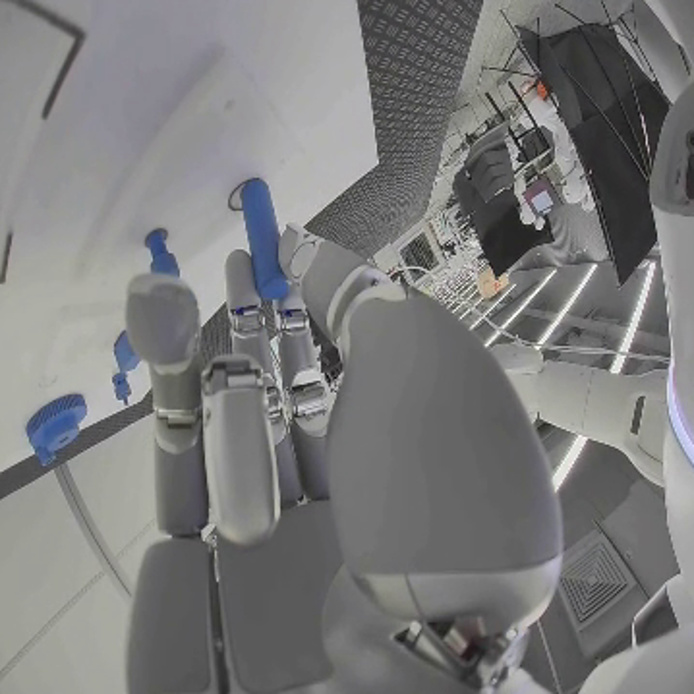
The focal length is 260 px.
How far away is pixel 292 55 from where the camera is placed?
0.248 ft

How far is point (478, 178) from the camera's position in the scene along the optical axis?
1.603 m

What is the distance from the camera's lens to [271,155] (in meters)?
0.119

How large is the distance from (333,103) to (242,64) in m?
0.060

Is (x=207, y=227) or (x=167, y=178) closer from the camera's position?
(x=167, y=178)

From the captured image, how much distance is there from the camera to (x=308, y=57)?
0.080 metres

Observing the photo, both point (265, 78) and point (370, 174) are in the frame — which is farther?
point (370, 174)

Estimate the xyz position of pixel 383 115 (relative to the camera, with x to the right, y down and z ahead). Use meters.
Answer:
(0.026, -0.131, 0.155)

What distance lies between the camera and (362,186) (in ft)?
0.802

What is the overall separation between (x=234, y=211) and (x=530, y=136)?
2557 mm

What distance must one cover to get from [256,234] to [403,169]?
0.211 metres

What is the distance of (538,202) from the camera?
1812mm

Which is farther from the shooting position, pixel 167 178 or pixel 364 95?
pixel 364 95

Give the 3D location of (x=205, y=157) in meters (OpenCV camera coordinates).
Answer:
(-0.060, -0.064, 0.090)

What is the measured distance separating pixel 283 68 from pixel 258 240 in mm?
65

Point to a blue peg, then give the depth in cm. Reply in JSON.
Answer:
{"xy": [260, 236], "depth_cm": 11.9}

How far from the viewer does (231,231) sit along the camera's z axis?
152 millimetres

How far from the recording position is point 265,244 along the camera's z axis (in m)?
0.119
